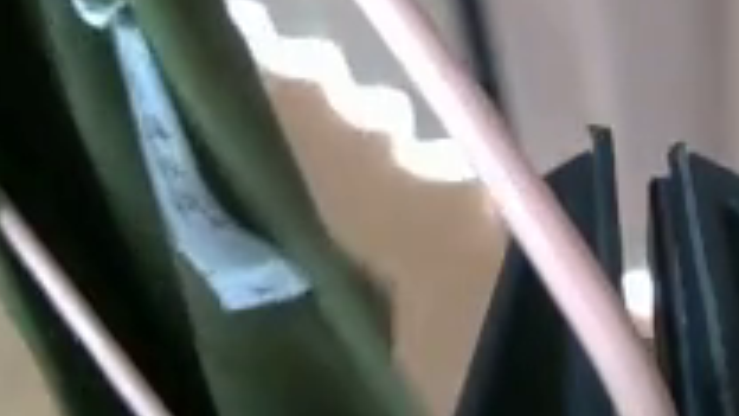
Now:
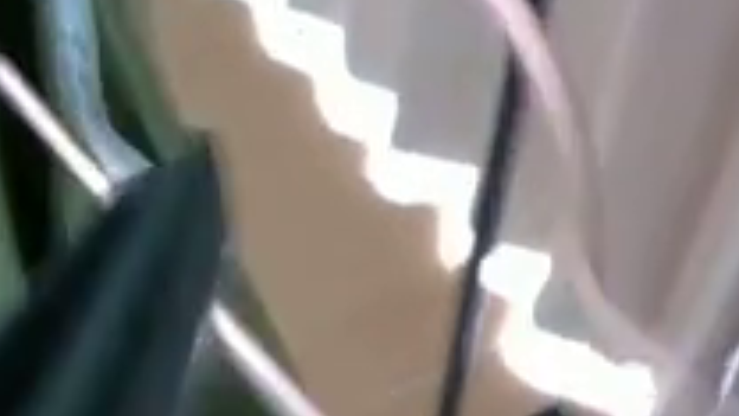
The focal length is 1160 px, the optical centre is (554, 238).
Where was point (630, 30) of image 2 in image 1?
out of view
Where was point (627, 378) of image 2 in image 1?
hidden
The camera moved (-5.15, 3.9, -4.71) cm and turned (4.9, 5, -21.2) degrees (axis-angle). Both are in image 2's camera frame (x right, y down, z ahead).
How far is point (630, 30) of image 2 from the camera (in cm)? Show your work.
Same point in image 1: out of view, so can't triangulate
Depth ≈ 100.1 cm
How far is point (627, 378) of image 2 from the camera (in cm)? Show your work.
Same point in image 1: hidden, so can't triangulate
Depth ≈ 125.7 cm
